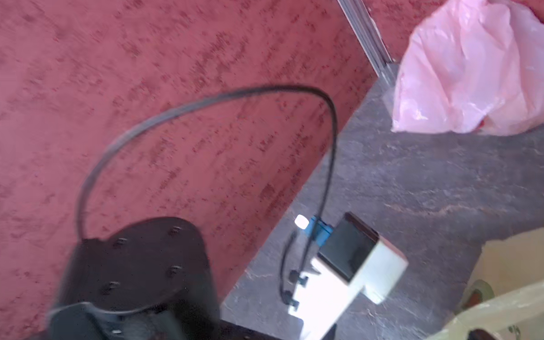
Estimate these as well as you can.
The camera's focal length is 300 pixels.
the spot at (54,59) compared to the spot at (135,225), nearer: the spot at (135,225)
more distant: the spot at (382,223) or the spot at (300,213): the spot at (300,213)
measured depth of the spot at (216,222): 649 mm
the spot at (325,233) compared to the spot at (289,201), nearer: the spot at (325,233)
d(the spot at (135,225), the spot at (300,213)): 472 mm
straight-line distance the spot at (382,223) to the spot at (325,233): 344 mm
